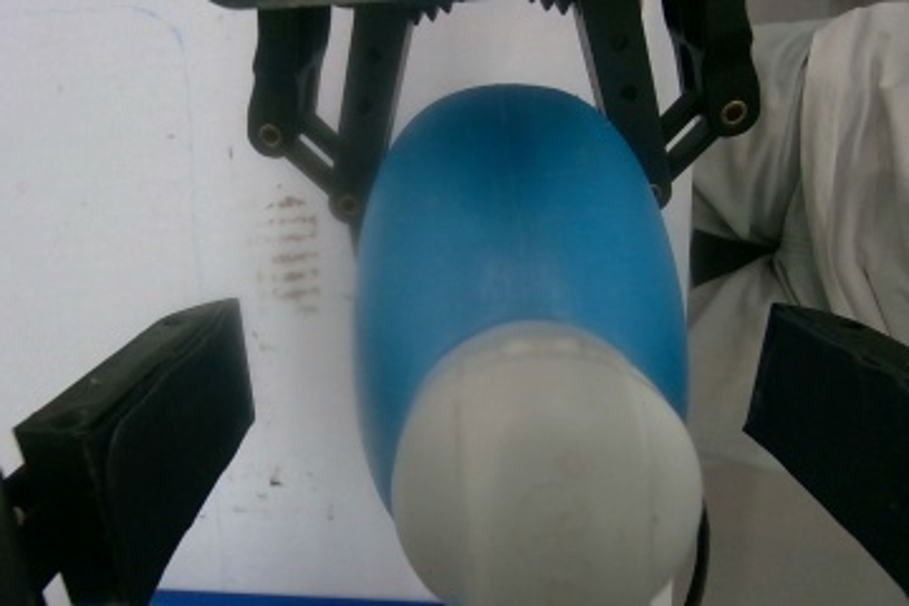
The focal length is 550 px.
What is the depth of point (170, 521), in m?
0.08
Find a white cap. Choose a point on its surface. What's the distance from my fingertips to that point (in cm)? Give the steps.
Where the fingertips would meet: at (491, 339), depth ~ 11.4 cm
White cap: at (546, 475), depth ~ 4.7 cm
Forward = object depth - fingertip depth = 4.7 - 11.4 = -6.7 cm
Right of the fingertips ~ -0.1 cm
Down from the fingertips ~ 0.7 cm
Distance = sqrt(forward**2 + right**2 + down**2) = sqrt((-6.7)**2 + (-0.1)**2 + 0.7**2) = 6.7 cm
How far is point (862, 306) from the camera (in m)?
0.40
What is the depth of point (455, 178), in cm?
8.3
